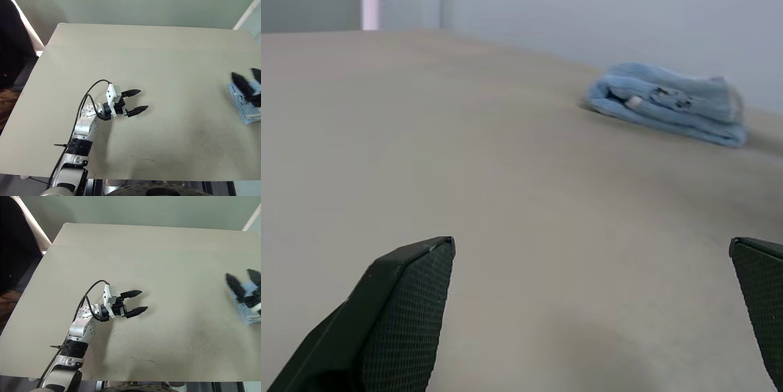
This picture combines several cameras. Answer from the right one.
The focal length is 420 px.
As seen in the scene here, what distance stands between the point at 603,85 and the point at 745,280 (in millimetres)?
421

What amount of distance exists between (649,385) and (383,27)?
37.04 inches

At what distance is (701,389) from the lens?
0.464 ft

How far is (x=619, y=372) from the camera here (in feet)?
0.476

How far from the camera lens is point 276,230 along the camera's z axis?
0.660 feet

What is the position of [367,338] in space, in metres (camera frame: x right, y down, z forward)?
(-0.023, 0.021, 0.061)

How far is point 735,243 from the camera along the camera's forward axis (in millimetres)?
97

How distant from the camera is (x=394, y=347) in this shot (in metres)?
0.068

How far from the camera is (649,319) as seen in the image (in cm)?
17.4

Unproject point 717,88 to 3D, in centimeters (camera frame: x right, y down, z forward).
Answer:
(21.6, -11.9, 45.0)

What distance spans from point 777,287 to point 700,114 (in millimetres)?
418

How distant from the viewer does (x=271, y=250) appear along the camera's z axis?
187 mm

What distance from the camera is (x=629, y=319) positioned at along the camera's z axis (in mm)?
172

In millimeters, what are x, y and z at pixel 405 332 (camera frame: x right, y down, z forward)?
(-20, 24, 72)

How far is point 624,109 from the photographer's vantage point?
48.3cm
